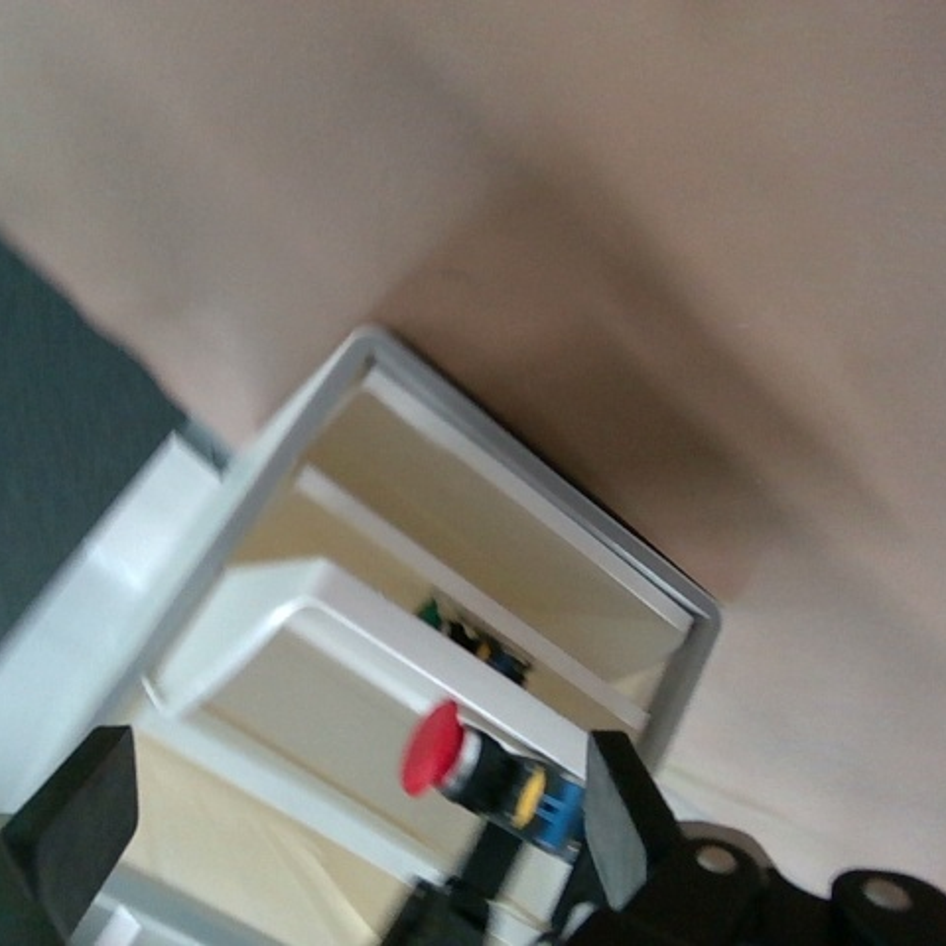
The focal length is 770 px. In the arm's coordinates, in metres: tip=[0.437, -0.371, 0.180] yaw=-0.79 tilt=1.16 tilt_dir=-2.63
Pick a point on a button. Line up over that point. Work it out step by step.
Button: at (483, 767)
Where the gripper would land: (692, 190)
Offset right in the image ≈ 0.031 m (as if seen from straight overhead; perspective puts the point's pixel left of the landing spot)
Offset up in the image ≈ -0.146 m
Image right, in the arm's axes = (cos(yaw), sin(yaw)) = (cos(-0.79), sin(-0.79)) = (0.704, -0.710)
Image up, in the arm's axes = (-sin(yaw), cos(yaw)) = (0.710, 0.704)
Move = offset right · image right + offset up · image up = 0.031 · (0.704, -0.710) + (-0.146) · (0.710, 0.704) = (-0.082, -0.125) m
New position = tip + move = (0.437, -0.371) + (-0.082, -0.125) = (0.355, -0.496) m
Distance to move = √((-0.082)² + (-0.125)²) = 0.149 m
Lined up already (within 0.02 m)? 0.149 ≥ 0.02, so no
